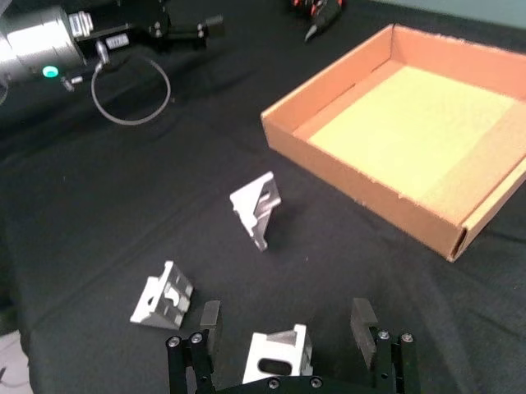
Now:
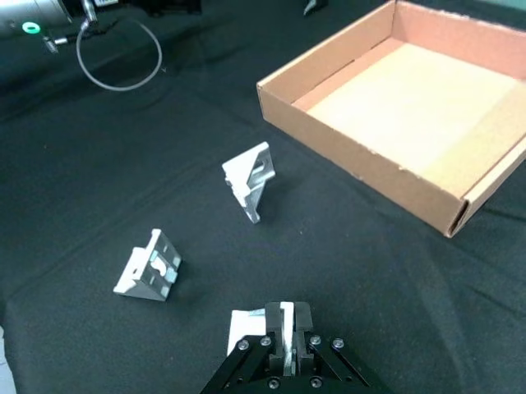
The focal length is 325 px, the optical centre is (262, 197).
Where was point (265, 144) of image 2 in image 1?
[270, 174]
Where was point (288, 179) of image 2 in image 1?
[293, 205]
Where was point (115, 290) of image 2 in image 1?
[131, 319]
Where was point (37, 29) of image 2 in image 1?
[55, 73]
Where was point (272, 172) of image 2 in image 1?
[278, 200]
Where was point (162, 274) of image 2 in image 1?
[175, 304]
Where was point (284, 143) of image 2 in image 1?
[289, 170]
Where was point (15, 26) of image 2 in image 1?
[36, 72]
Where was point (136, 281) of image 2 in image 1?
[150, 313]
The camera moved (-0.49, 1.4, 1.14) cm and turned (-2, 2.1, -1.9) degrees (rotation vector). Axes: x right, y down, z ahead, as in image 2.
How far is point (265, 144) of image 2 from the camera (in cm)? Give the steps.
Same point in image 1: (270, 174)
Lens distortion: small
Without the rotation = (270, 174) rotated by (2, -2.1, 1.9) degrees = (259, 163)
Parallax in y = 163 - 144 = 19 px
Pixels from centre = 163 - 197 = -34 px
Depth = (focal length * move down - pixels from centre * move ahead) / parallax = (325 * 1.4 - (-34) * 1.14) / 19 = (455 - (-38.76)) / 19 = 493.76 / 19 = 26.0 cm
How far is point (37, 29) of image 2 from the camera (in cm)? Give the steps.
Same point in image 1: (55, 73)
Lens distortion: small
Without the rotation = (55, 73) rotated by (2, -2.1, 1.9) degrees = (39, 49)
Parallax in y = 49 - 29 = 20 px
Pixels from centre = 49 - 197 = -148 px
Depth = (focal length * move down - pixels from centre * move ahead) / parallax = (325 * 1.4 - (-148) * 1.14) / 20 = (455 - (-168.72)) / 20 = 623.72 / 20 = 31.2 cm
